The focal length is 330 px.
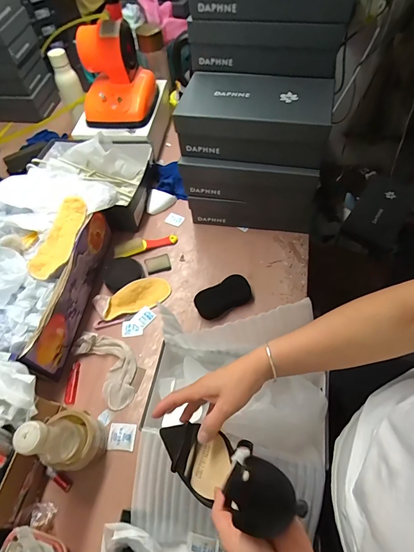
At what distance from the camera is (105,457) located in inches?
23.64

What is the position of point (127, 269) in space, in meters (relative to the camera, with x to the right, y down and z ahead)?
(-0.187, -0.015, 0.774)

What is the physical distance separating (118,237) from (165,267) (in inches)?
6.09

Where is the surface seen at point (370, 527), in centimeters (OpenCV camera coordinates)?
(16.5, 25.4, 33.1)

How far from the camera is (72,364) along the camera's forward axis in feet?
2.246

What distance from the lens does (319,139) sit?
2.017ft

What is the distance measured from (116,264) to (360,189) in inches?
44.39

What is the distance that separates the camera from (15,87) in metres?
1.048

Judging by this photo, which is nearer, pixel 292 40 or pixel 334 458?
pixel 334 458

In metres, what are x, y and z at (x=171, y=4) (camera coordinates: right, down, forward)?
(-0.118, -0.900, 1.091)

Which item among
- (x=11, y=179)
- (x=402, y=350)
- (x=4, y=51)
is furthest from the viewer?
(x=4, y=51)

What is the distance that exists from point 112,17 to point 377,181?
981mm

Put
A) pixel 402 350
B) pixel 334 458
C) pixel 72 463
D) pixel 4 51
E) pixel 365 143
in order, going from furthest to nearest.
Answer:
pixel 365 143
pixel 4 51
pixel 72 463
pixel 334 458
pixel 402 350

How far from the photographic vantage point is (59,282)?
24.94 inches

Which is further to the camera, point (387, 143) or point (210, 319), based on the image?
point (387, 143)

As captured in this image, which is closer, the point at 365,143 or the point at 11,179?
the point at 11,179

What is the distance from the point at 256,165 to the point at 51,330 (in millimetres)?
558

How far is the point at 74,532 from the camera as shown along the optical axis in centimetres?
54.3

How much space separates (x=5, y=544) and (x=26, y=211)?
594 mm

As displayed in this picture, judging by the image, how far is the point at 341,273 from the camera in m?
1.332

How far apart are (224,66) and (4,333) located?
2.255ft

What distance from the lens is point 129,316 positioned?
736 mm

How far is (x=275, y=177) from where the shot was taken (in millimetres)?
687
